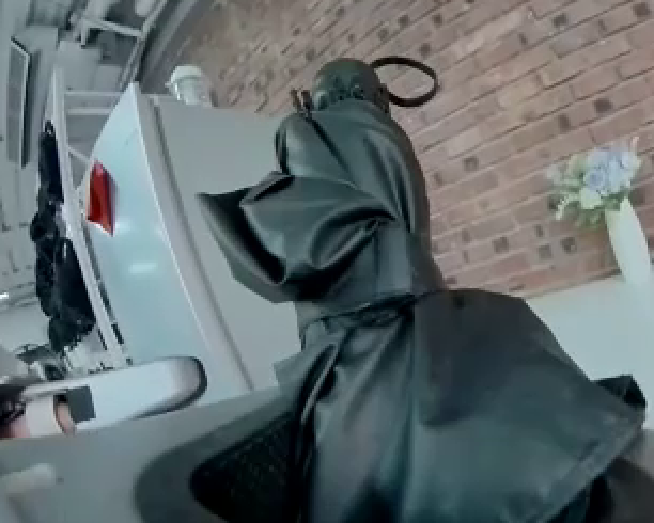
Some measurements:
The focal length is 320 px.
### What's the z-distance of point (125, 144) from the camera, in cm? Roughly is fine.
64 cm

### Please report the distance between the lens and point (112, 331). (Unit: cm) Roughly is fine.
95 cm

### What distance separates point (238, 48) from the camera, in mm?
1274 mm

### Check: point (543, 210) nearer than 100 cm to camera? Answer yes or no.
yes

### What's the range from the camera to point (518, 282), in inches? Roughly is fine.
31 in

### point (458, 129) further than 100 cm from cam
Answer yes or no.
no

